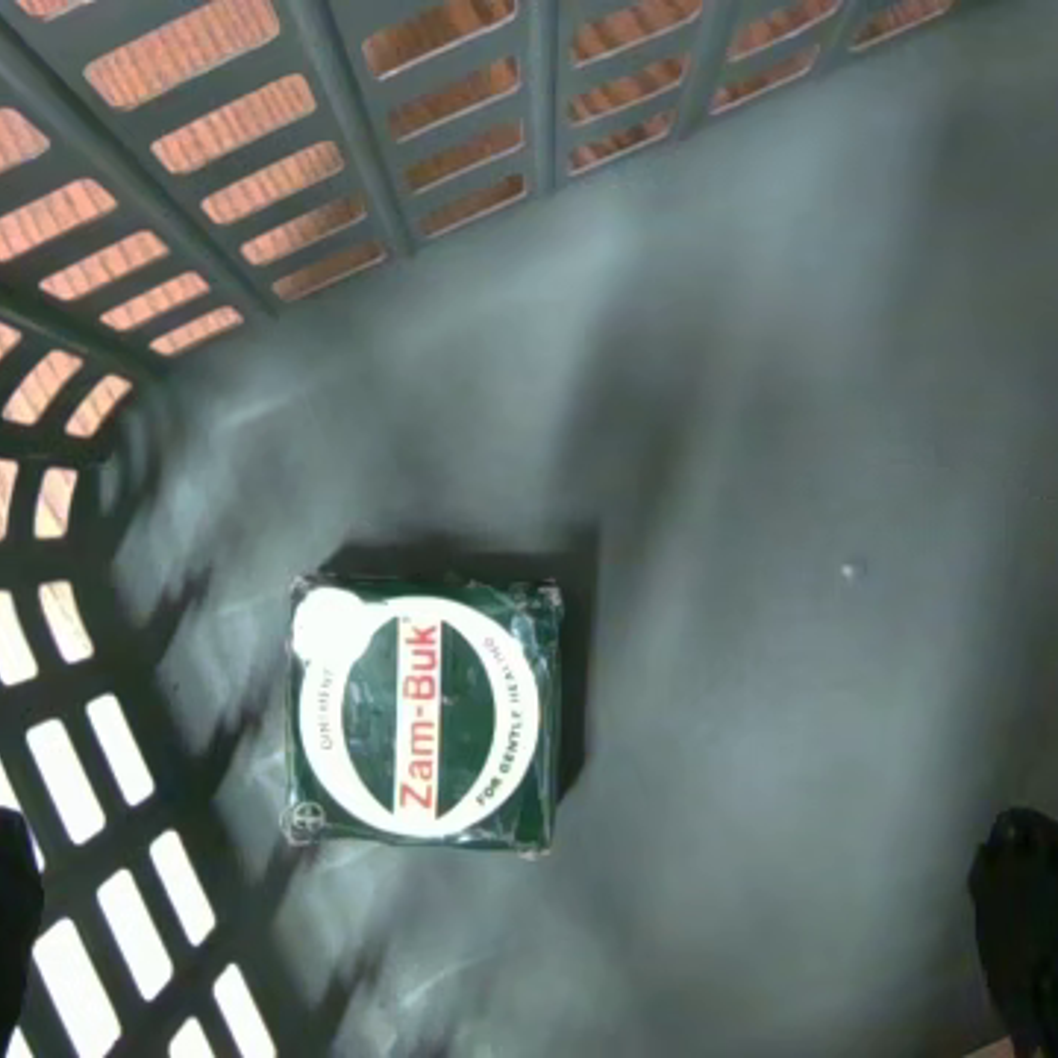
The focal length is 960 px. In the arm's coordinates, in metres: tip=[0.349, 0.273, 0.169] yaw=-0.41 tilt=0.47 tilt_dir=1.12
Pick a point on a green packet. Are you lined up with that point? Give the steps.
Green packet: pixel (421, 656)
Spot straight below the gripper: (483, 680)
Offset right in the image ≈ -0.014 m
Offset up in the image ≈ 0.005 m
Image right, in the arm's axes = (cos(yaw), sin(yaw)) = (cos(-0.41), sin(-0.41)) = (0.917, -0.399)
Image up, in the arm's axes = (-sin(yaw), cos(yaw)) = (0.399, 0.917)
Move = offset right · image right + offset up · image up = -0.014 · (0.917, -0.399) + 0.005 · (0.399, 0.917) = (-0.011, 0.010) m
Goal = tip + move = (0.349, 0.273) + (-0.011, 0.010) = (0.338, 0.283) m
Length of the move = √((-0.011)² + 0.010²) = 0.015 m
Lined up (within 0.02 m)? 0.015 < 0.02, so yes
